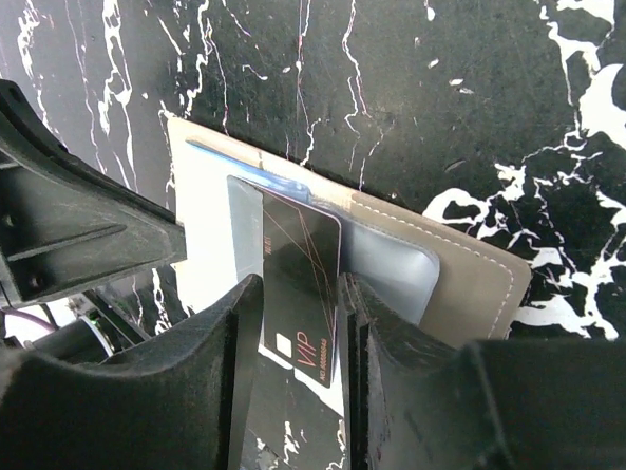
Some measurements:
distance from camera to the surface at <309, 193>?
[A] 9.3 cm
[B] 15.0 cm
Answer: B
Of the surface at <436, 154> and the surface at <75, 259>, is the latter farther from the camera?
[A] No
[B] Yes
Answer: B
What is the depth value of the surface at <335, 289>?
[A] 29.0 cm
[B] 14.8 cm
Answer: B
Would you say the surface at <293, 438> or the surface at <529, 110> is farther from the camera?
[A] the surface at <293, 438>
[B] the surface at <529, 110>
Answer: A
